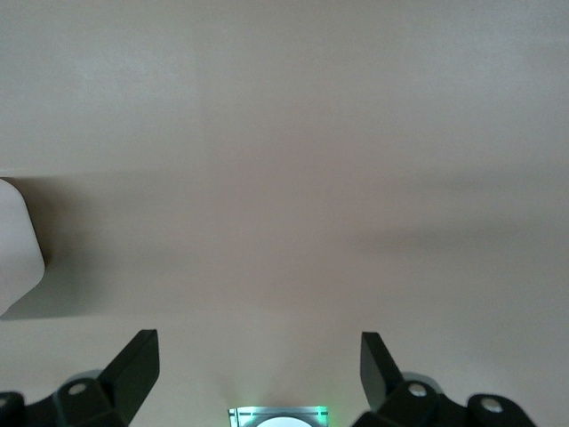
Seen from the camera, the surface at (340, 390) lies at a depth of 660 millimetres.
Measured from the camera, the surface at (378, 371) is 118 millimetres away.
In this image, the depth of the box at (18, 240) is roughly 524 millimetres.
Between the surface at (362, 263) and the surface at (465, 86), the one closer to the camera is the surface at (465, 86).
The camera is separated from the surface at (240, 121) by 512 millimetres.
